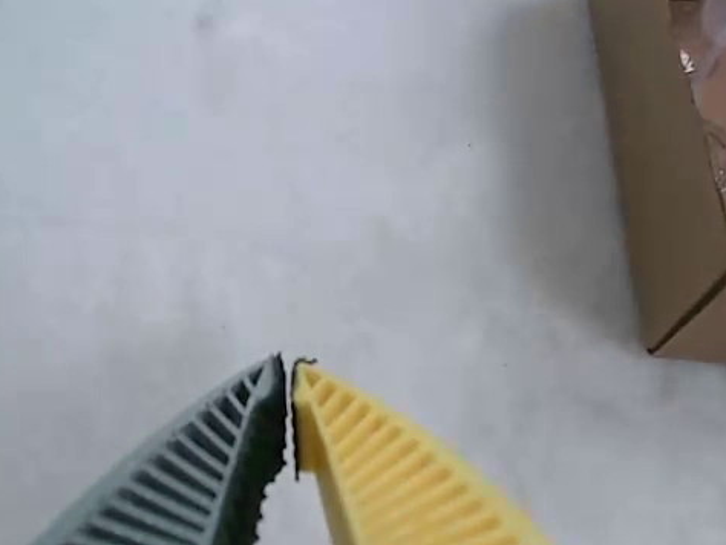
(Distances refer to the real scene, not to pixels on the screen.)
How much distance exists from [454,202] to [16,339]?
5.10 inches

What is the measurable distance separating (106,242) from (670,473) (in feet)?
0.526

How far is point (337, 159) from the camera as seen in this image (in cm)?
21.8

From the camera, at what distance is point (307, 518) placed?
16.3cm

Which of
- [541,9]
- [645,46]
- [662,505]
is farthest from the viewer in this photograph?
[541,9]

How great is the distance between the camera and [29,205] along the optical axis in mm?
203

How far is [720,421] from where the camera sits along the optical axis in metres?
0.179

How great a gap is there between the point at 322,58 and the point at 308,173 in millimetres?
51

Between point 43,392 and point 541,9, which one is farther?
point 541,9

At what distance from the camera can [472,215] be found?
20.9 centimetres

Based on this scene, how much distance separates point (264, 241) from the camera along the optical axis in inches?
7.92

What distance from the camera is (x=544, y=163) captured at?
22.1 centimetres

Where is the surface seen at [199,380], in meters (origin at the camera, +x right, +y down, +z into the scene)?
(-0.042, 0.028, 0.179)

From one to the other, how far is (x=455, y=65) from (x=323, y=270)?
9.5cm

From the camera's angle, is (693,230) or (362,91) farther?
(362,91)

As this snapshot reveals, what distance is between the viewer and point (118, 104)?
0.736ft

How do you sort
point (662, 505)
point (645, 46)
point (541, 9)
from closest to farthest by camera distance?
point (662, 505) < point (645, 46) < point (541, 9)

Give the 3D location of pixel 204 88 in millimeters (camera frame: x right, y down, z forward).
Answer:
(-54, -63, 230)

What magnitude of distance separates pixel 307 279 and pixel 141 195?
0.058m

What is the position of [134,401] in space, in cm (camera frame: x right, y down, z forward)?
(-5.8, 3.3, 17.5)

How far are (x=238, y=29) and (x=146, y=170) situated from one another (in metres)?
0.069

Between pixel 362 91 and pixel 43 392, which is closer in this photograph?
pixel 43 392

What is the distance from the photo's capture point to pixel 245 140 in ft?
0.722
